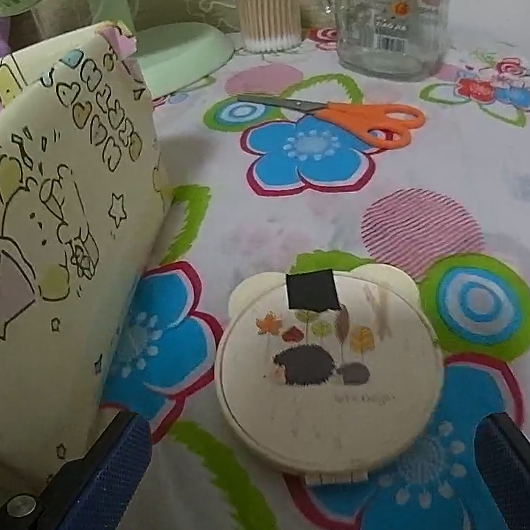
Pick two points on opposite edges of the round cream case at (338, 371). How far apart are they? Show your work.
Actual size ≈ 7.4 cm
Endpoints: (215, 382), (441, 363)
Size in the image = √((441 − 215)² + (382 − 363)²) = 227 px
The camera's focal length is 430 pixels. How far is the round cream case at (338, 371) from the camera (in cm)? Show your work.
Depth = focal length × actual size / size in the image = 430 × 7.4 / 227 = 14.0 cm
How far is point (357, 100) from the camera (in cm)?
25.8
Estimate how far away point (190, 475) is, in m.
0.12
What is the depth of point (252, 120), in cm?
24.9
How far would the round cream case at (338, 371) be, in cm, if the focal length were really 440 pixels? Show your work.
Depth = focal length × actual size / size in the image = 440 × 7.4 / 227 = 14.3 cm
